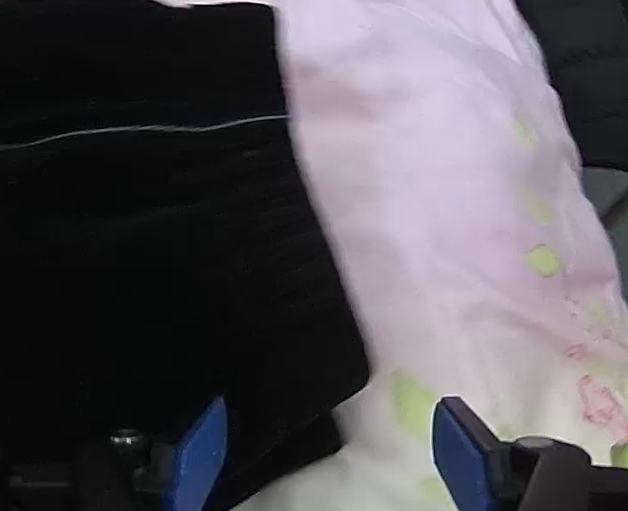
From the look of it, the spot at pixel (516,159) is 11.4 inches from the camera.
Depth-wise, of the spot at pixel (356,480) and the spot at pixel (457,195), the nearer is the spot at pixel (356,480).
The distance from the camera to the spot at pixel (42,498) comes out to 3.2 inches.
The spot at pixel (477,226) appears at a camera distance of 10.3 inches.
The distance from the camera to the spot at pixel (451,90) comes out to 11.6 inches.
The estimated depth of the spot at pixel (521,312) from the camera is 10.0 inches.
